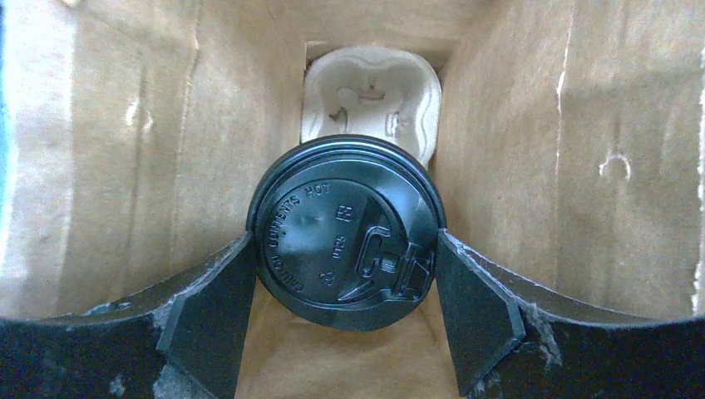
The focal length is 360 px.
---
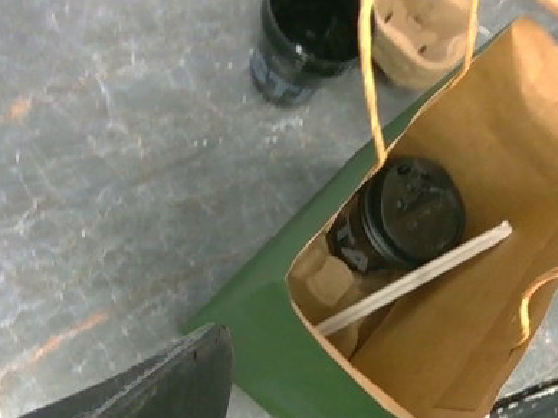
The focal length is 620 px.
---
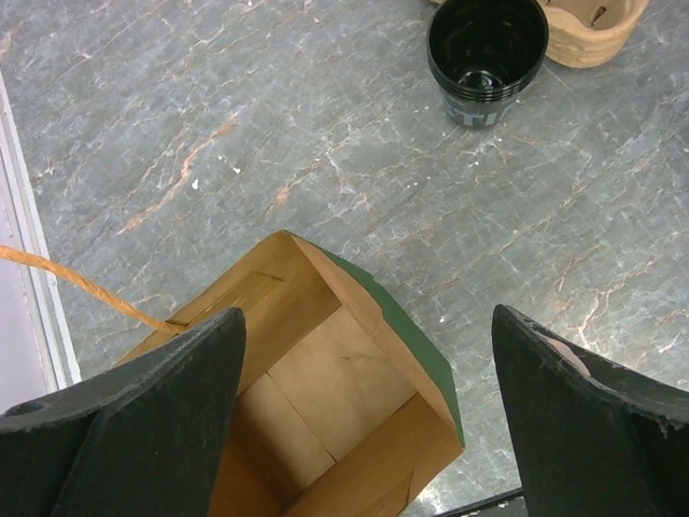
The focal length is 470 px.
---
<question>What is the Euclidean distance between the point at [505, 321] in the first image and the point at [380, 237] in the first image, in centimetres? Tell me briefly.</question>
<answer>They're about 7.2cm apart.</answer>
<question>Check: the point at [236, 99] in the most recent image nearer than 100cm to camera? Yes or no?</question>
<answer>yes</answer>
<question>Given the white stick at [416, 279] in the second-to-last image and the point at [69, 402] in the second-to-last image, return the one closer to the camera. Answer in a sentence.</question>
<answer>The point at [69, 402] in the second-to-last image is the nearer one.</answer>
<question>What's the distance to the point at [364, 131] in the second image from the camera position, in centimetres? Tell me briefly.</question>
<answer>Roughly 60.2cm.</answer>
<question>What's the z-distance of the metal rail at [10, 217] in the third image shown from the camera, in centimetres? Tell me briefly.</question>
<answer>Roughly 55.9cm.</answer>
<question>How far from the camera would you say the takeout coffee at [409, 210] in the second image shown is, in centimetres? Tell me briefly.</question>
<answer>Maybe 45.1cm.</answer>
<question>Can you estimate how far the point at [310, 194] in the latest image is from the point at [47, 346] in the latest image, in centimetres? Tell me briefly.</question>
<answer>roughly 34.3cm</answer>
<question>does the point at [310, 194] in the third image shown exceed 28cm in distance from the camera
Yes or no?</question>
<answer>yes</answer>
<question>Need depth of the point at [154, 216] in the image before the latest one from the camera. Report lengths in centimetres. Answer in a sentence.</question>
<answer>The point at [154, 216] in the image before the latest one sits about 52.7cm away.</answer>
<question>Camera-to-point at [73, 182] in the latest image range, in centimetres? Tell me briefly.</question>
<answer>52.8cm from the camera.</answer>
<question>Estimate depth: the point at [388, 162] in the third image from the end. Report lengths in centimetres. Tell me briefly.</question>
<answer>Maybe 14.3cm.</answer>
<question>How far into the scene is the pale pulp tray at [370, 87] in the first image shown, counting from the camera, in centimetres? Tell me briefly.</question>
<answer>It's about 23.0cm away.</answer>
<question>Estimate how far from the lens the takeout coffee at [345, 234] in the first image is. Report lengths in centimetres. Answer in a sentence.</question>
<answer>The camera is 14.6cm from the takeout coffee at [345, 234] in the first image.</answer>
